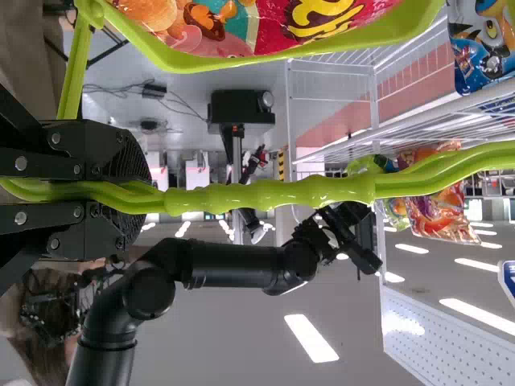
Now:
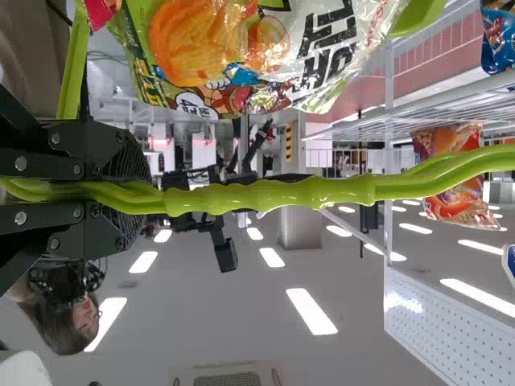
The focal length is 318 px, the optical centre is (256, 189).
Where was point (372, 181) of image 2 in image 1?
moved
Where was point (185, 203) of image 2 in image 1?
moved
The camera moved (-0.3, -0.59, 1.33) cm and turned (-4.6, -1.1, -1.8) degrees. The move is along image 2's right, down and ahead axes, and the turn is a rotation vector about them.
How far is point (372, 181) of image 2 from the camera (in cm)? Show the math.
Match in image 1: it moved, so can't triangulate
Estimated depth ≈ 13.1 cm
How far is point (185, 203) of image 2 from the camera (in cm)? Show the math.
Match in image 1: it moved, so can't triangulate
Estimated depth ≈ 13.7 cm
